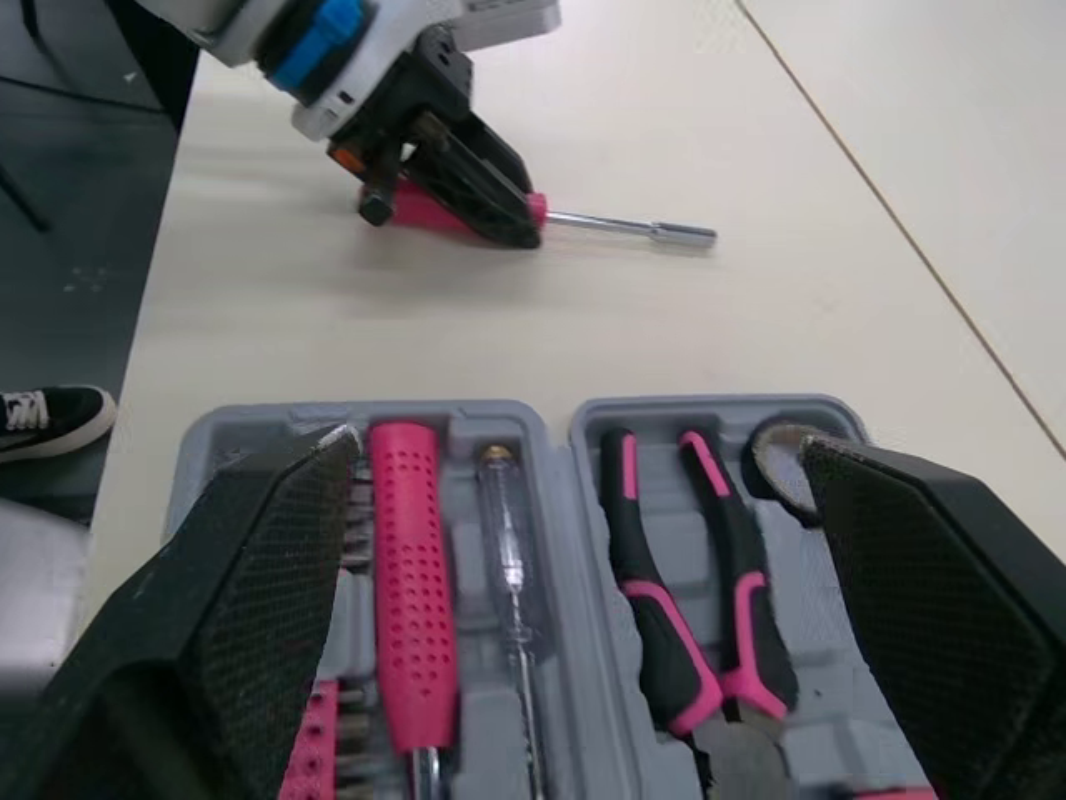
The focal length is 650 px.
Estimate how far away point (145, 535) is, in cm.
20.1
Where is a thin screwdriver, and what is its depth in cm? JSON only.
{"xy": [417, 209], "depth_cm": 30.0}
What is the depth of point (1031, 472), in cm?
27.4
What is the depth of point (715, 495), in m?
0.23
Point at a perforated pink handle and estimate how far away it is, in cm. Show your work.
Location: (412, 595)
Endpoints: (402, 422), (422, 748)
Span in the image = √((422 − 402)² + (748 − 422)²) = 327 px
True span ≈ 9.9 cm
Depth = focal length × true span / span in the image = 650 × 9.9 / 327 = 19.7 cm
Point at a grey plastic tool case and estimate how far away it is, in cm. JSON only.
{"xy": [845, 742], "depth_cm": 18.8}
